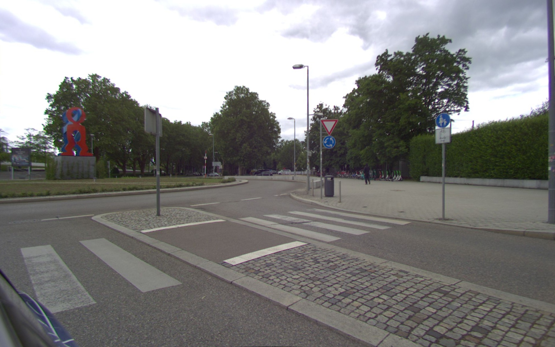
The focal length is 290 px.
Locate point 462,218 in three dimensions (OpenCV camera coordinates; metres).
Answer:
(5.29, 1.25, 8.05)

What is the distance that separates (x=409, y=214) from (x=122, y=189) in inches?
664

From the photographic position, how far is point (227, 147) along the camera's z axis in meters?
64.6

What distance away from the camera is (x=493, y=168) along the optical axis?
1854 centimetres

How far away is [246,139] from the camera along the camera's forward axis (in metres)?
68.8

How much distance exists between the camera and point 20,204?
1351cm

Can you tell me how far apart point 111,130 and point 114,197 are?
190 ft

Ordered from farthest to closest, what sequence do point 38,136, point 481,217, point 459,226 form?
1. point 38,136
2. point 481,217
3. point 459,226

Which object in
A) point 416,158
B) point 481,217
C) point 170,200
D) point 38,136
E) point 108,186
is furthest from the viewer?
point 38,136

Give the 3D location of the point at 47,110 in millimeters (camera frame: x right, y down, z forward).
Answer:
(-49717, -13241, 63530)

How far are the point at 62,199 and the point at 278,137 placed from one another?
195 feet

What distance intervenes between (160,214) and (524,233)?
994cm

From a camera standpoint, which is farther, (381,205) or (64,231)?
(381,205)

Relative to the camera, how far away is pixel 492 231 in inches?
262

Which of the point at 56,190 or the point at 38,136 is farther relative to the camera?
the point at 38,136

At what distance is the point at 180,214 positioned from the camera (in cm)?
996

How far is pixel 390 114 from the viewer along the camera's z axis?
29.9 meters

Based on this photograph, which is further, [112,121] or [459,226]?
[112,121]

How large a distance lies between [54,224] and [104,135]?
6876 centimetres

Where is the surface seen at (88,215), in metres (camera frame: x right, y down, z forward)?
(-6.52, 1.48, 10.18)

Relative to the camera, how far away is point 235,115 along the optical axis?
65.6m

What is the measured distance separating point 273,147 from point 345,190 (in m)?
58.6

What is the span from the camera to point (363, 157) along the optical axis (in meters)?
39.6
